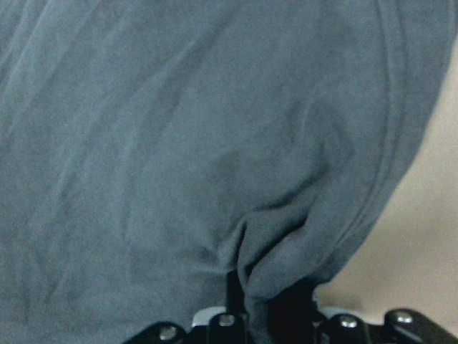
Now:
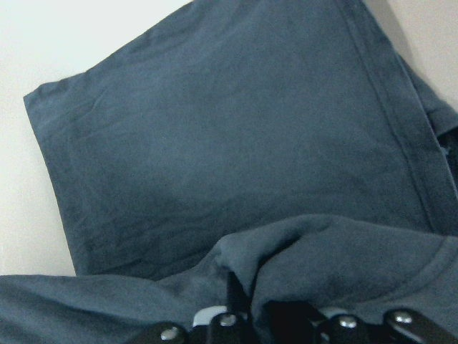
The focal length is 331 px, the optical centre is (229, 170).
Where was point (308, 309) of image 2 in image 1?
on the gripper
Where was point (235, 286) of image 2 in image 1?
on the gripper
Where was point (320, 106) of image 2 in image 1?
out of view
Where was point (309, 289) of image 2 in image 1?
moved
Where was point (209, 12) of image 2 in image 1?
out of view
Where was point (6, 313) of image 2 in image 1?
out of view
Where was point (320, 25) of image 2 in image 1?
out of view
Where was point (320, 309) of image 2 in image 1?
on the gripper
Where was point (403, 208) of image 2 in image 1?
out of view
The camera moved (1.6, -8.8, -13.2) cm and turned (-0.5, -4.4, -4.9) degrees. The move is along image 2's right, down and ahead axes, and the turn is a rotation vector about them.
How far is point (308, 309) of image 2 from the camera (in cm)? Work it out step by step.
Same point in image 1: it moves with the camera, so can't triangulate
Depth by eye ≈ 11.8 cm
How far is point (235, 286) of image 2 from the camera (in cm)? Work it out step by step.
Same point in image 1: it moves with the camera, so can't triangulate
Depth by eye ≈ 13.9 cm
